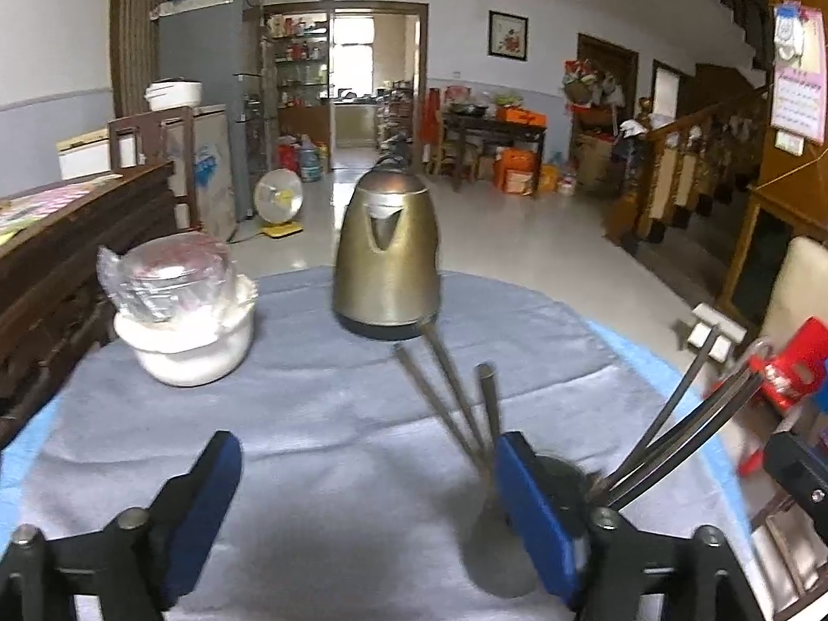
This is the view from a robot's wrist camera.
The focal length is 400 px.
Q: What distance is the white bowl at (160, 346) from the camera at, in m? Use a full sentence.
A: The estimated depth of the white bowl at (160, 346) from the camera is 0.395 m.
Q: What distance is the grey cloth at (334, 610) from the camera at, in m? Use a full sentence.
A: The estimated depth of the grey cloth at (334, 610) from the camera is 0.250 m.
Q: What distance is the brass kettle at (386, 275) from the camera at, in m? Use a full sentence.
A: The estimated depth of the brass kettle at (386, 275) from the camera is 0.501 m.
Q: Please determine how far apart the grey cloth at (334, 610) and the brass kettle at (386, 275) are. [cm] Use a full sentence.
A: The grey cloth at (334, 610) and the brass kettle at (386, 275) sit about 37.8 cm from each other.
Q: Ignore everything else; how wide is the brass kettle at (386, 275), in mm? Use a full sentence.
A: Edge to edge, the brass kettle at (386, 275) spans 131 mm.
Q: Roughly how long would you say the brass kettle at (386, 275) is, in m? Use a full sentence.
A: Physically, the brass kettle at (386, 275) is about 0.223 m in length.
